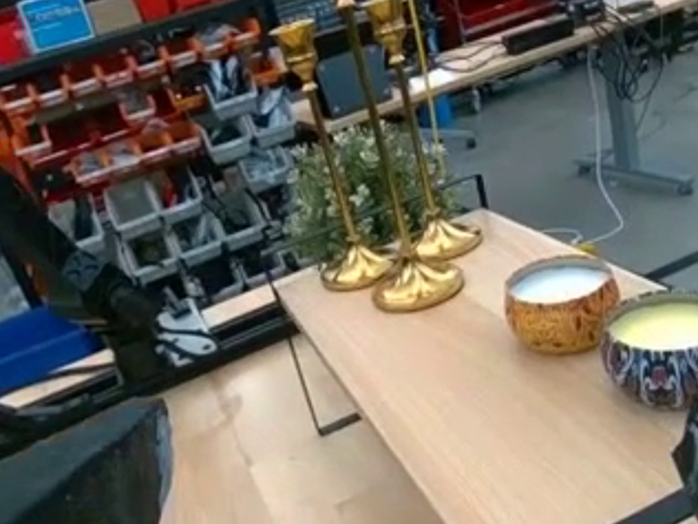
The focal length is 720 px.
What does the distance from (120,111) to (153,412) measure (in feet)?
8.26

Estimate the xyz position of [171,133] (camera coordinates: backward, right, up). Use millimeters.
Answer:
(-2457, -603, 431)

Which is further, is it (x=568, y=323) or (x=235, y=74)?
(x=235, y=74)

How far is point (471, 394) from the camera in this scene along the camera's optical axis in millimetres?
379

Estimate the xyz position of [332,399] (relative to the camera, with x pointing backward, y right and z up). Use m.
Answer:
(-0.694, -0.016, -0.134)

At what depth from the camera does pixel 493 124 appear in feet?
15.99

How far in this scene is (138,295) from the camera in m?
0.78

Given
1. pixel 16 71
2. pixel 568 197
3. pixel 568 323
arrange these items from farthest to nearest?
pixel 568 197
pixel 16 71
pixel 568 323

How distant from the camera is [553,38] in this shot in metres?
2.73

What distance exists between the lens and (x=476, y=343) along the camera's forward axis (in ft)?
1.40

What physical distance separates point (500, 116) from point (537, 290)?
4.82 m

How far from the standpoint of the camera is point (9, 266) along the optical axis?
2.77m

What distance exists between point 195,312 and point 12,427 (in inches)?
10.31

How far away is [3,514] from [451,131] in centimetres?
492.9

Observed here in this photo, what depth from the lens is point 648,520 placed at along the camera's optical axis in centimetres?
22.8

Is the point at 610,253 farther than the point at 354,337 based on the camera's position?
Yes

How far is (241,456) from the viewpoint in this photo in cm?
65.0

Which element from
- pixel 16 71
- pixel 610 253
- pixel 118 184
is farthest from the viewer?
pixel 610 253

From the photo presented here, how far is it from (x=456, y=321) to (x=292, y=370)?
35.1cm

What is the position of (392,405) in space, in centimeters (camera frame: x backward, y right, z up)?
(-39.2, 2.4, -8.0)

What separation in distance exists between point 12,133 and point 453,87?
1.50 meters

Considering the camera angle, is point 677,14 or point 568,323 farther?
point 677,14

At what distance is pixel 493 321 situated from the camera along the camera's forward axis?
1.460 feet
